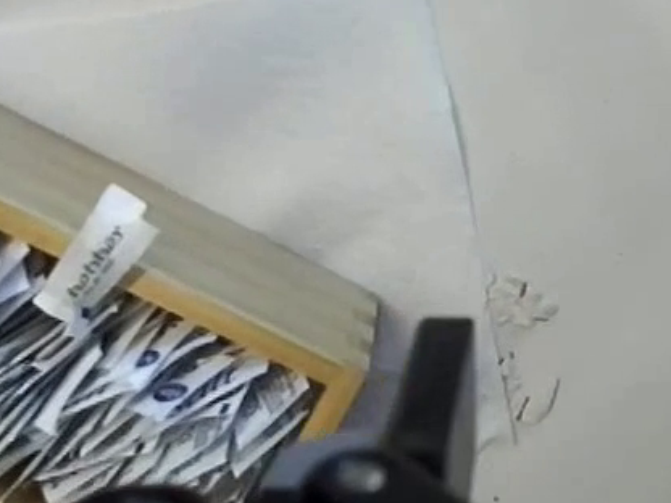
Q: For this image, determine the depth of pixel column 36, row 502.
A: roughly 340 mm
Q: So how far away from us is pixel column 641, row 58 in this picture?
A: roughly 346 mm
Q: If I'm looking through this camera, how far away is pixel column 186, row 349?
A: roughly 318 mm
